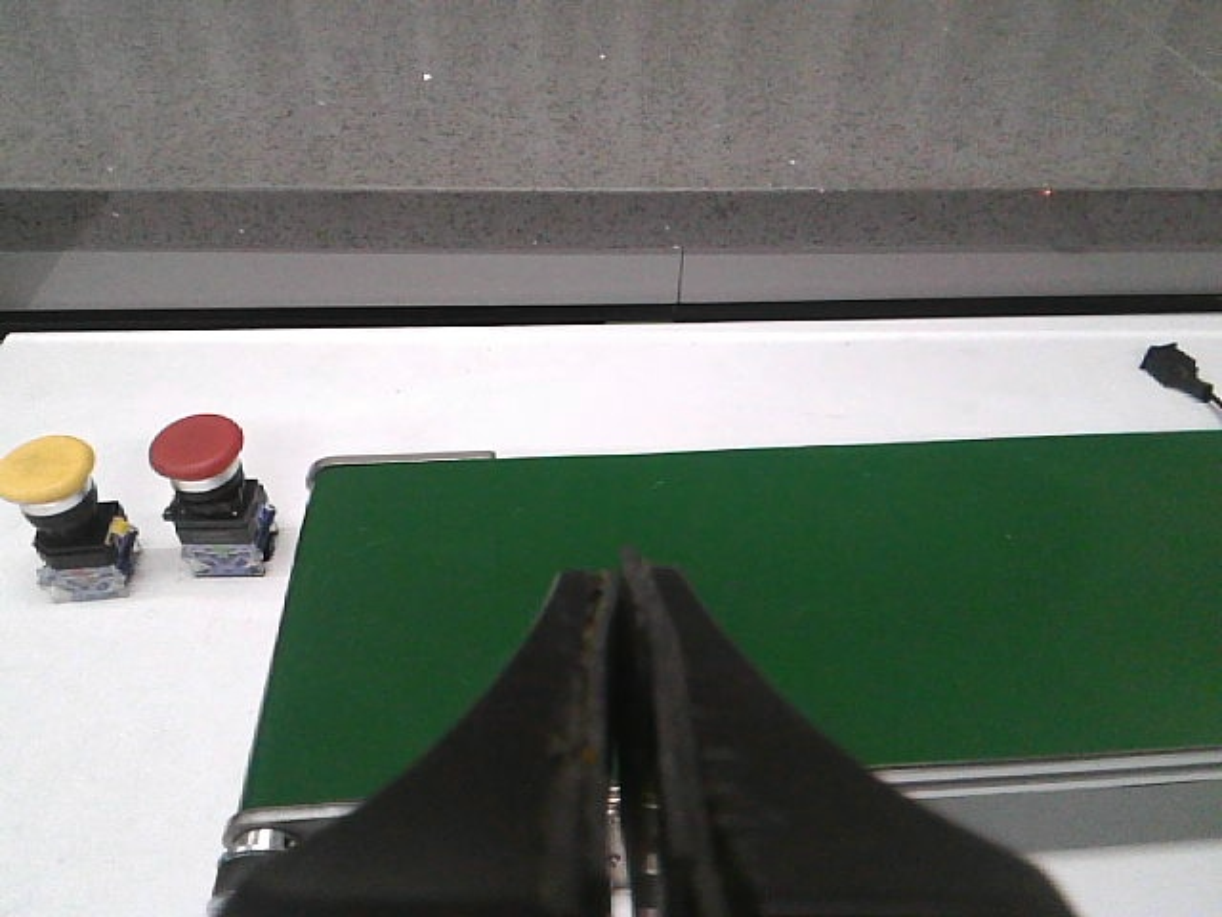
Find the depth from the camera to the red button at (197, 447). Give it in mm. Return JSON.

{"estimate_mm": 405}

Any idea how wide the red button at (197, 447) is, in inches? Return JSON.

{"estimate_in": 1.5}

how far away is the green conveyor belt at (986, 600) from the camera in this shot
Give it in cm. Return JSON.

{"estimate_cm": 35.7}

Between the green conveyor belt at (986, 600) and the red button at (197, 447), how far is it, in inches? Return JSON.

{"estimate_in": 12.9}

